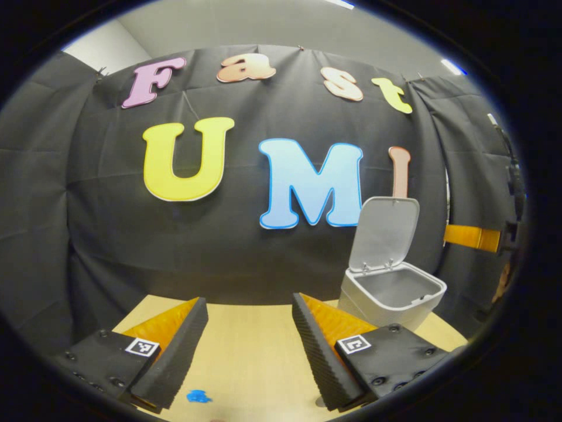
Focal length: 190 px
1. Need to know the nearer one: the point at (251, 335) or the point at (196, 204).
the point at (251, 335)
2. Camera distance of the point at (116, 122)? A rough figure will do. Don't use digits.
twenty inches
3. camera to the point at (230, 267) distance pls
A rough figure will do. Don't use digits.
twenty-four inches
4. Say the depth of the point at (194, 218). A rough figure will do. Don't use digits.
twenty-three inches
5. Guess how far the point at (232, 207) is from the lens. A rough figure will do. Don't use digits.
twenty-four inches
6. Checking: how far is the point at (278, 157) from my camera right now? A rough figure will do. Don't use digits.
twenty-four inches
